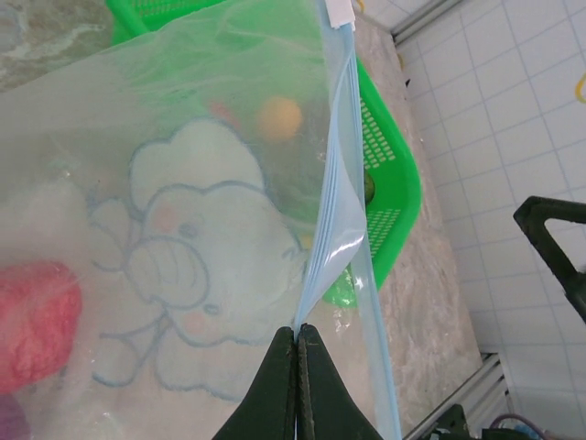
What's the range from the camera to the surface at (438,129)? The depth is 79.2 cm.
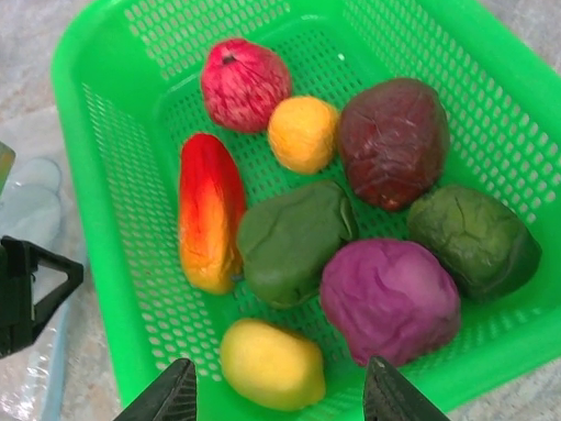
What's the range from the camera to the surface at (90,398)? The depth is 31.2 cm.
